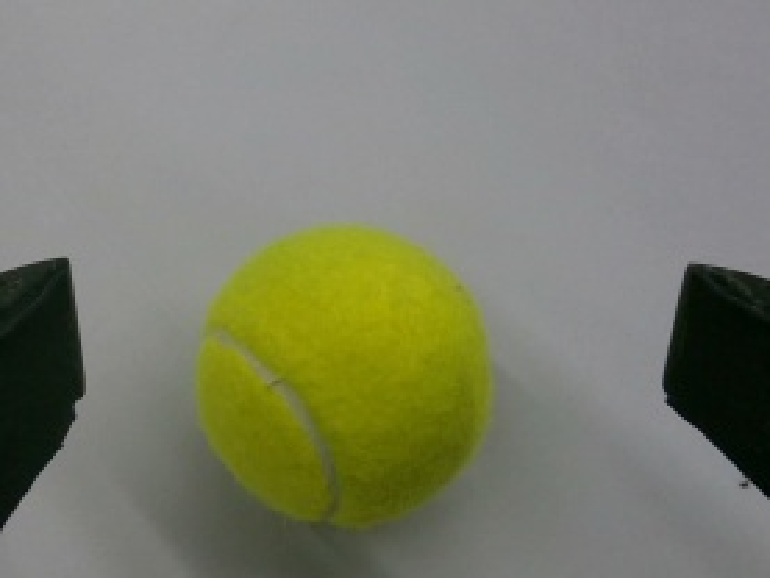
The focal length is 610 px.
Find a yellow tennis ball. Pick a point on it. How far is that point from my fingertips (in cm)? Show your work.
Where the fingertips would meet: at (369, 278), depth ≈ 11.2 cm
Yellow tennis ball: at (346, 368), depth ≈ 10.7 cm
Ahead = object depth − fingertip depth = 10.7 − 11.2 = -0.5 cm
Right of the fingertips ≈ -0.4 cm
Down from the fingertips ≈ 1.6 cm
Straight-line distance = √(ahead² + right² + down²) = √((-0.5)² + (-0.4)² + 1.6²) = 1.7 cm
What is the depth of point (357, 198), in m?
0.206
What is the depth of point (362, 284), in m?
0.114
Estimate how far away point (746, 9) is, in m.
0.286
